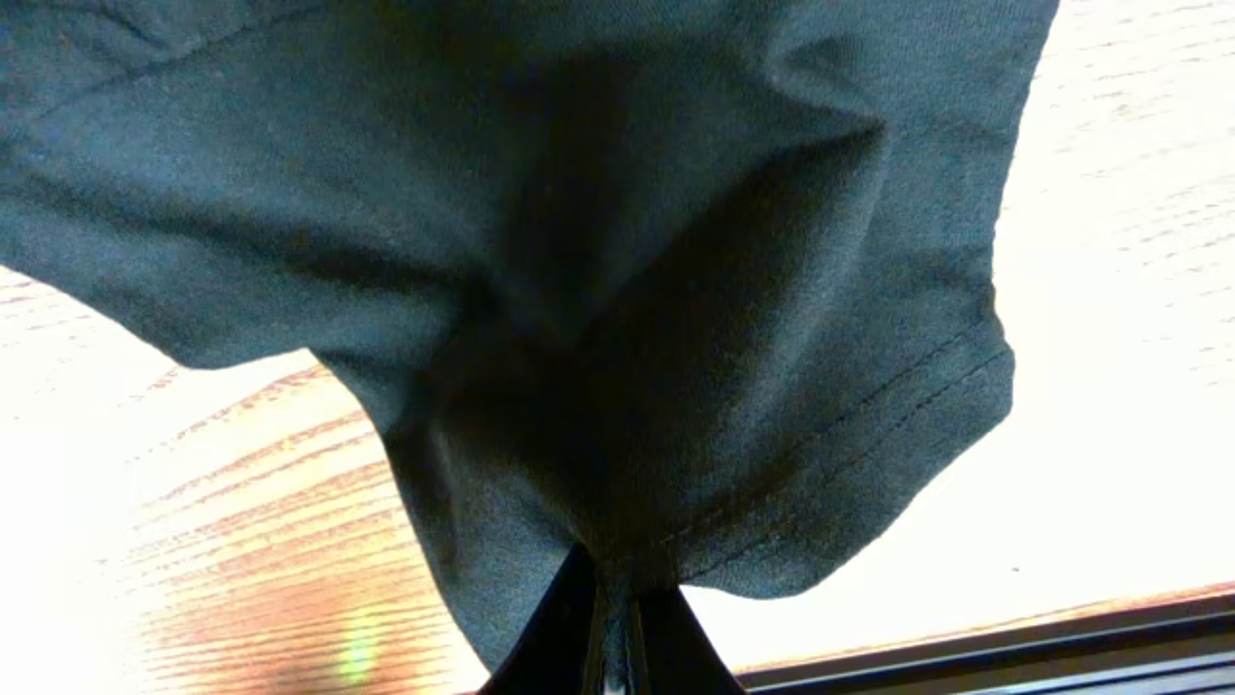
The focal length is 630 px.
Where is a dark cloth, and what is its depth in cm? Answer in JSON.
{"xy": [606, 219], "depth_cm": 11.6}
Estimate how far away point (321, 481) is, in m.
0.169
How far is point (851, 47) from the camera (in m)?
0.101
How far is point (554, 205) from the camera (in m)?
0.116
